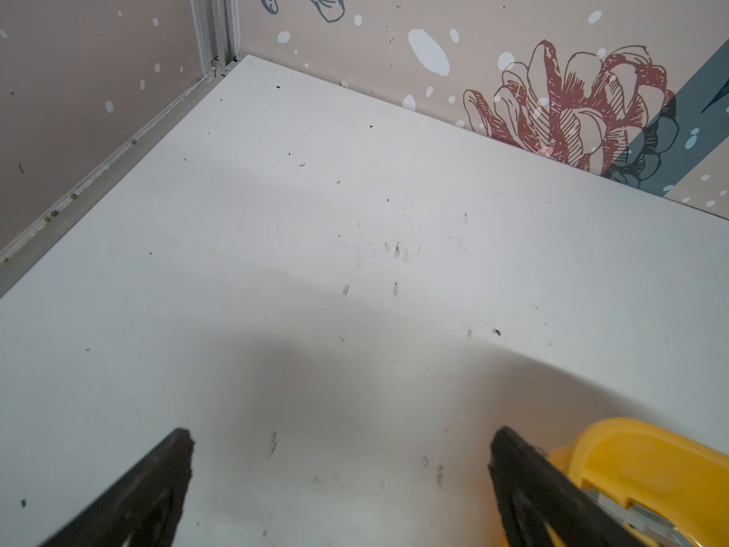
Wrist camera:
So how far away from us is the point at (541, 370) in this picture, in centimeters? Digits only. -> 24.2
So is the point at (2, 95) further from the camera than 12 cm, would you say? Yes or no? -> yes
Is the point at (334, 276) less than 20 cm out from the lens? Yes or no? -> no
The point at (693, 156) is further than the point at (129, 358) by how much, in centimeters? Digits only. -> 24.5
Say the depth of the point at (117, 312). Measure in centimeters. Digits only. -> 18.5
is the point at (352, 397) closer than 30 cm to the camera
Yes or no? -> yes
